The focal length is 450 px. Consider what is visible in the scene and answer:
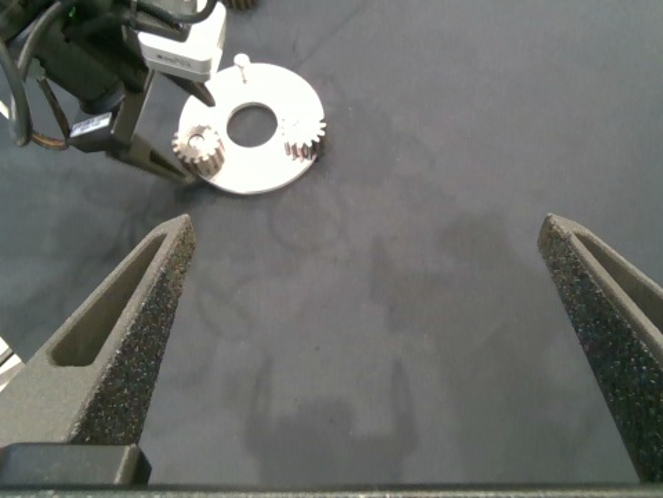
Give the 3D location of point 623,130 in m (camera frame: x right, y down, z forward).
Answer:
(0.276, -0.112, 0.425)

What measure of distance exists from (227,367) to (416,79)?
12.78 inches

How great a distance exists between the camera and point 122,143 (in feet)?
0.987

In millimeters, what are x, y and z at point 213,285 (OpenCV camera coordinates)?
(-102, 32, 387)

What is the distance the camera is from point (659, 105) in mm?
432

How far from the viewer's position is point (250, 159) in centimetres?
41.3

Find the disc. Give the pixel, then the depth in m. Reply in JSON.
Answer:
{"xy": [250, 163], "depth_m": 0.412}

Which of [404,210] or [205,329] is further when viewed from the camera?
[404,210]

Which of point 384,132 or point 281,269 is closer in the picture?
point 281,269

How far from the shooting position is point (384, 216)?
40.3cm

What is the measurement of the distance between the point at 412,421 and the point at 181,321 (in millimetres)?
206

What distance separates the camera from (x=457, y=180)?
1.353ft

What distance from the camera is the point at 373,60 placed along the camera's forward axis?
454 millimetres

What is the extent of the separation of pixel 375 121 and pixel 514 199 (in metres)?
0.149

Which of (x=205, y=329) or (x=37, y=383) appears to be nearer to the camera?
(x=37, y=383)

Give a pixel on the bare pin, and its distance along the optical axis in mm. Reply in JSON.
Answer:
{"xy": [241, 65], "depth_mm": 430}

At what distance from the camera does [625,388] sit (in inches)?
3.48

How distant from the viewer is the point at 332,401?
14.08 inches

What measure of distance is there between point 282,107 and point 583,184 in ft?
0.943
